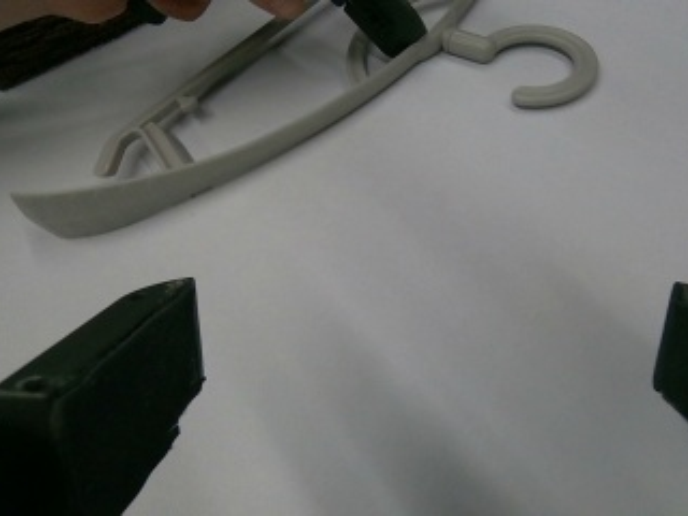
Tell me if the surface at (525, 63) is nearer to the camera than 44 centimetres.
Yes.

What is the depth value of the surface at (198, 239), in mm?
215 millimetres or so.

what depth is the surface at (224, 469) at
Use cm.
Depth: 15.5 centimetres.

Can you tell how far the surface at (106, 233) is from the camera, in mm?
229 millimetres from the camera.

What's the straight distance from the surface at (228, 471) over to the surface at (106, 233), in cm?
I'd say 13.3 centimetres.

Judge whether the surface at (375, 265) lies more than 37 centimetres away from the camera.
No.

